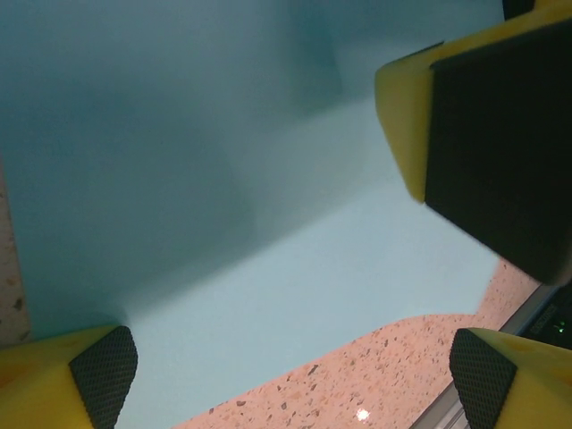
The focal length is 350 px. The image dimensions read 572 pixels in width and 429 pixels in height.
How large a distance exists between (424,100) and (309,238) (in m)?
0.064

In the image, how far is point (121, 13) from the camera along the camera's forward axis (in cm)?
7.6

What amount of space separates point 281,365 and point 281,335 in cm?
1.4

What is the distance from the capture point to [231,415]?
0.404 feet

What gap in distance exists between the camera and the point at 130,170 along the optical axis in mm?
85

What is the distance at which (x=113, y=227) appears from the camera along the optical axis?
0.085 meters

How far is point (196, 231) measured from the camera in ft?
0.324

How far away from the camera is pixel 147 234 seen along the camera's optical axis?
0.091 metres

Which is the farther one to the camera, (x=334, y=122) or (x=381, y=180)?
(x=381, y=180)

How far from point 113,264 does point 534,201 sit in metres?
0.095

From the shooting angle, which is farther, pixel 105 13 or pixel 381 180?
pixel 381 180

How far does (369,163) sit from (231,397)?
3.92 inches

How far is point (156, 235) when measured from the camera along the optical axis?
92mm

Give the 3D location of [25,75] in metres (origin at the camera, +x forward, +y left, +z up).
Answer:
(0.069, 0.052, 0.028)

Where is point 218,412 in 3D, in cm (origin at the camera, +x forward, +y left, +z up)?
(11.9, 2.3, -6.8)

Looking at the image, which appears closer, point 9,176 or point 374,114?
point 9,176

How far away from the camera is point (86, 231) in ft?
0.269

